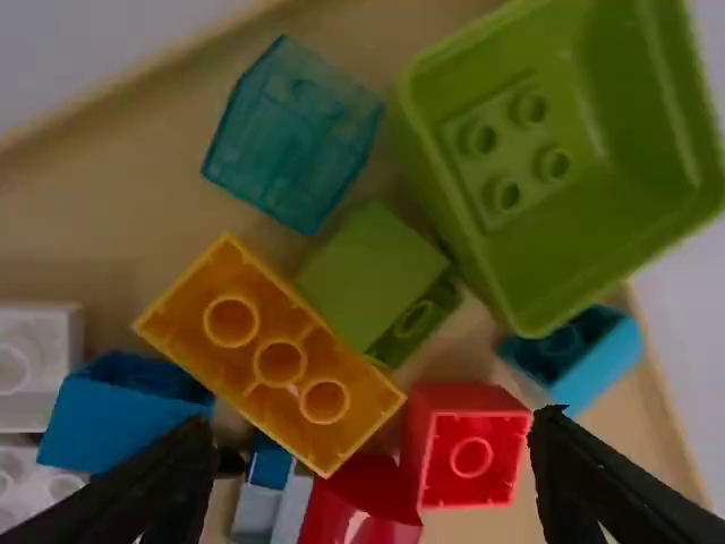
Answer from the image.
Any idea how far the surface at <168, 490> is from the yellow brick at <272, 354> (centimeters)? 4.8
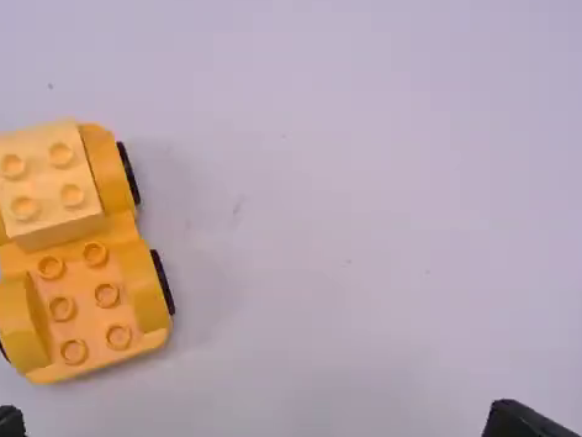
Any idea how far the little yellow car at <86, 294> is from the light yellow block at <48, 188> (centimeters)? 3.9
